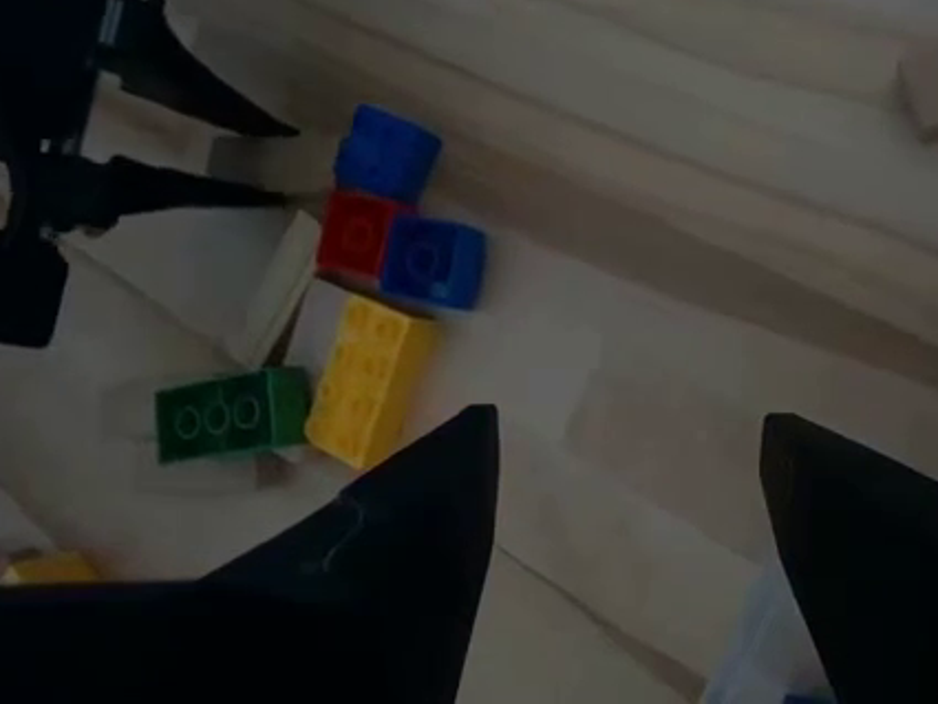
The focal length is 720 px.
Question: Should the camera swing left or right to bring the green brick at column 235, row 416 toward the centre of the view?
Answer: Left.

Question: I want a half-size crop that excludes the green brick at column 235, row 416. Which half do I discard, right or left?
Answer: Left.

